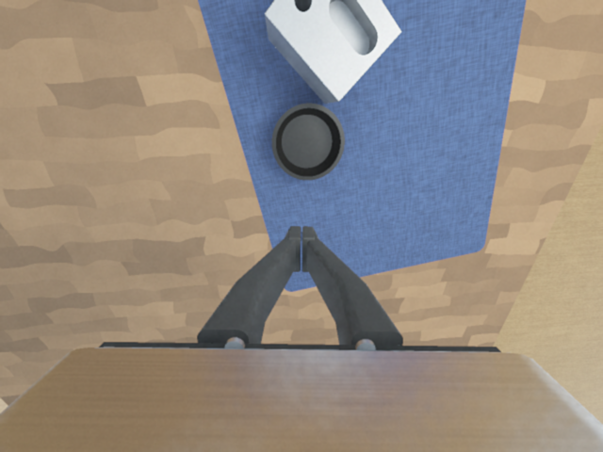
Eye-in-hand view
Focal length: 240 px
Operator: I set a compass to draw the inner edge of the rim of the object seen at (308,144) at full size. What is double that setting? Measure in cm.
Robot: 6.2 cm
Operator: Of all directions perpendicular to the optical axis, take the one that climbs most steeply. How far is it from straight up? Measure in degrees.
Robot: 64°
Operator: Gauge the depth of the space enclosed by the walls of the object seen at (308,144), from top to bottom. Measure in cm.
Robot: 1.5 cm
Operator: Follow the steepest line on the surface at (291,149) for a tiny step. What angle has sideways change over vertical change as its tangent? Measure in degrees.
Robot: 90°
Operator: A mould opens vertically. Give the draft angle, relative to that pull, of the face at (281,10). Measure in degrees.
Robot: 90°
